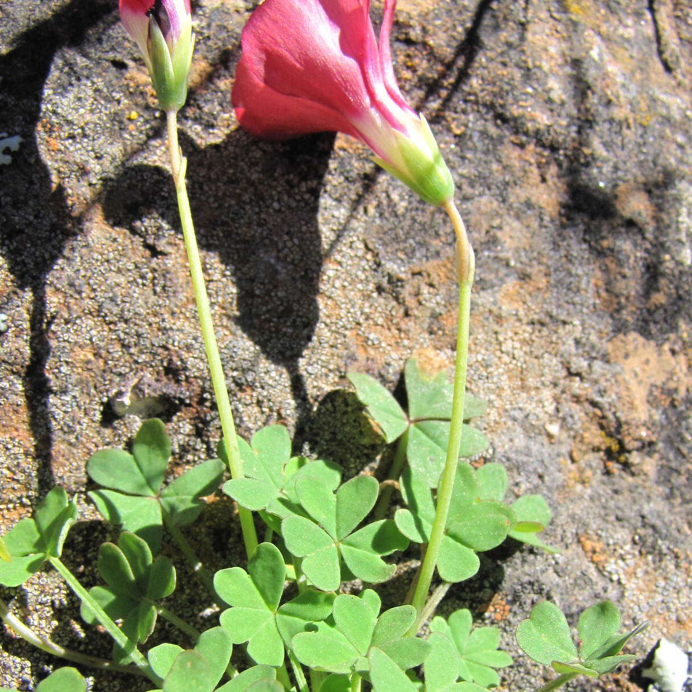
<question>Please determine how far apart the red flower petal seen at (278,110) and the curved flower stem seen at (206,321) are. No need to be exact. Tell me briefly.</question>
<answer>Approximately 1 inch.</answer>
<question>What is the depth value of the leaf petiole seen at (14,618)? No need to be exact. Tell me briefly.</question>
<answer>About 4 inches from the camera.</answer>
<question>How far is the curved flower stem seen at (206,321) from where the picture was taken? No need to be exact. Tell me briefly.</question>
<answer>That's 4 inches.</answer>
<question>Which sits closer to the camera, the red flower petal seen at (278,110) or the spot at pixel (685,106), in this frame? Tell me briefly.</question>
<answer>The red flower petal seen at (278,110) is closer.</answer>
